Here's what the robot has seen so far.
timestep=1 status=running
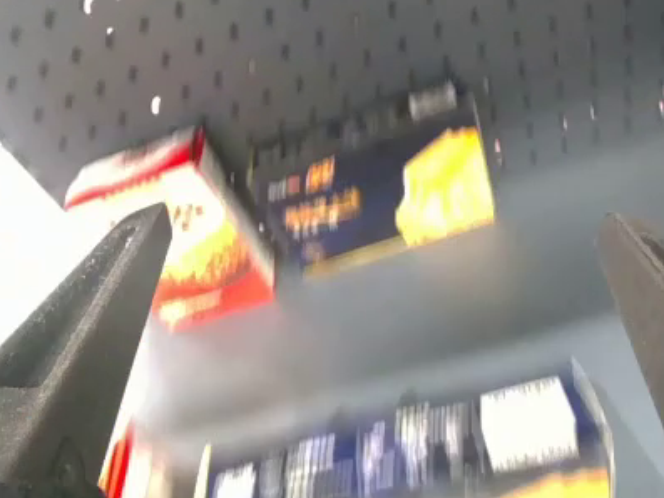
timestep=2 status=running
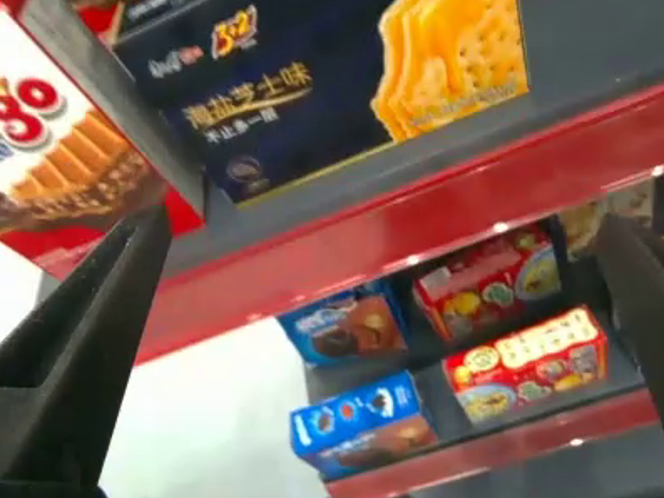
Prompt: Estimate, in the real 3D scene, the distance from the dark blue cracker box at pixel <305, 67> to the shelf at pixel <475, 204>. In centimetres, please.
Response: 10.2cm

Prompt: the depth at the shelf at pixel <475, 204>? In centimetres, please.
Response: 26.5cm

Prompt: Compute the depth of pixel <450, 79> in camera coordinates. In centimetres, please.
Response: 25.0cm

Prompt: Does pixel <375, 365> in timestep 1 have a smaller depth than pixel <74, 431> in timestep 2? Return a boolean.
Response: False

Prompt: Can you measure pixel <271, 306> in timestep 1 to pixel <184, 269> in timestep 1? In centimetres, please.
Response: 10.5cm

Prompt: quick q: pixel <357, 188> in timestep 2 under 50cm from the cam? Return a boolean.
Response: True

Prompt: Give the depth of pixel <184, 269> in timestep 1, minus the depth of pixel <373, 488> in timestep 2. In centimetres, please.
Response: -24.3cm

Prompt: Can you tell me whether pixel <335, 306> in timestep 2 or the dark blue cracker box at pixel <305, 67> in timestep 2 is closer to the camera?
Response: The dark blue cracker box at pixel <305, 67> in timestep 2

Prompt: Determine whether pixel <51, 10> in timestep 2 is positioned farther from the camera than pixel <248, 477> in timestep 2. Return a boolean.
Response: False

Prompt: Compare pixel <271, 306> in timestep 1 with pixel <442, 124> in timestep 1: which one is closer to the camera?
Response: Pixel <442, 124> in timestep 1

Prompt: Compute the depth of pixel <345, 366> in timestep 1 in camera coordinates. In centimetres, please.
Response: 38.9cm

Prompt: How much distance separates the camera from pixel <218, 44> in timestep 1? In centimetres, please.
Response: 30.9cm

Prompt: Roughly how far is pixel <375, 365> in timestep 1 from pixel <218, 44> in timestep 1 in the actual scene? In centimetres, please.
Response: 22.8cm

